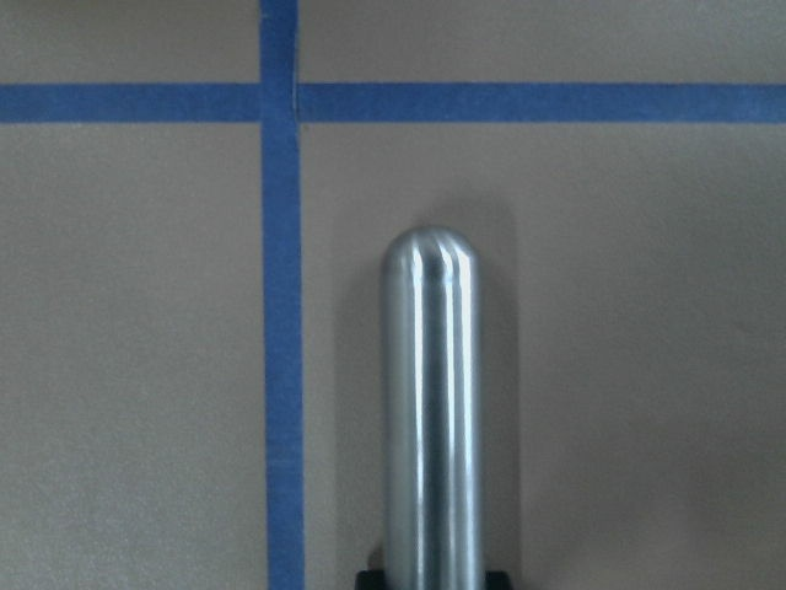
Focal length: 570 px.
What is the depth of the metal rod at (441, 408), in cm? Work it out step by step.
Actual size ≈ 2.2 cm
Endpoints: (385, 410), (479, 408)
Apparent size = sqrt((479 - 385)^2 + (410 - 408)^2) = 94 px
Depth = focal length * actual size / apparent size = 570 * 2.2 / 94 = 13.3 cm
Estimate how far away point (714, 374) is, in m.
0.150
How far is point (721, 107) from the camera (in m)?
0.146
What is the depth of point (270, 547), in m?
0.154
